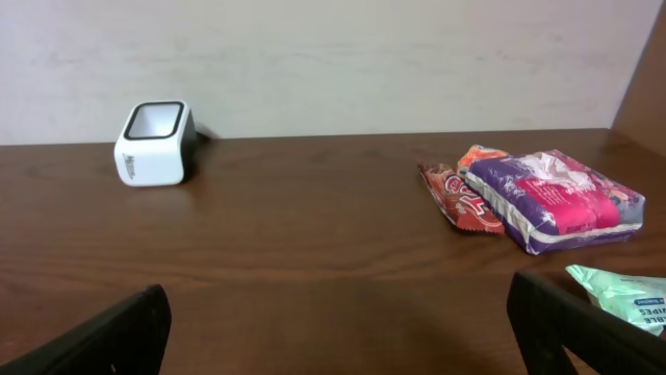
**Question:** Operator question: is the red snack bar located at column 463, row 207 to the gripper's left in this view? True or false?
**Answer:** False

**Question:** Still short of the red snack bar located at column 463, row 207 after the jaws advance 20 in straight ahead? True or false?
**Answer:** False

**Question:** How far are the gripper fingertips from the soft green packet? Tell me briefly.
**Answer:** Estimated at 10.9 in.

